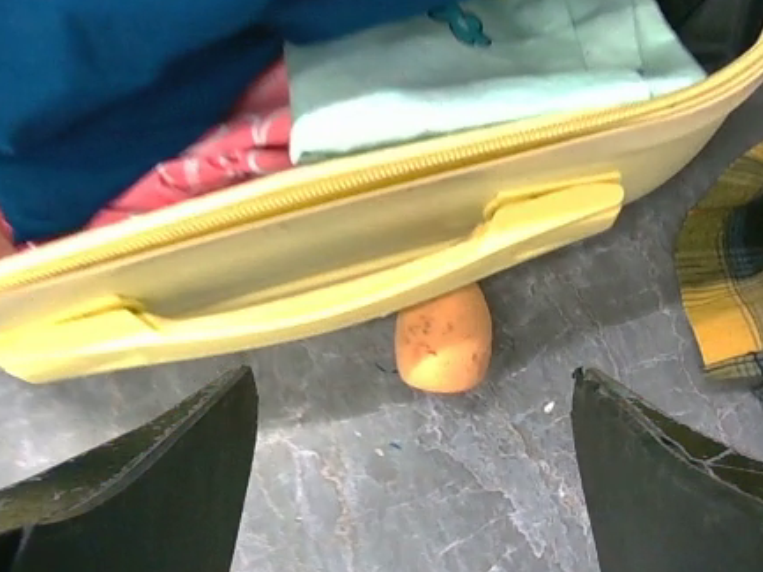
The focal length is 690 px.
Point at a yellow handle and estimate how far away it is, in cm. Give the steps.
Location: (117, 337)
Endpoints: (4, 369), (615, 218)
Size in the image = sqrt((615 - 4)**2 + (369 - 218)**2) = 629 px
True size ~ 21.1 cm
Distance from the camera = focal length * true size / size in the image = 690 * 21.1 / 629 = 23.1 cm
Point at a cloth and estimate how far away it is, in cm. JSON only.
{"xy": [580, 37], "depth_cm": 26.8}
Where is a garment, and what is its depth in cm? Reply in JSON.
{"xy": [62, 25], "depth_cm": 18.0}
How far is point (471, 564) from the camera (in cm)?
27.6
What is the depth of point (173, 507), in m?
0.097
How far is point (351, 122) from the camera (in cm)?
21.2
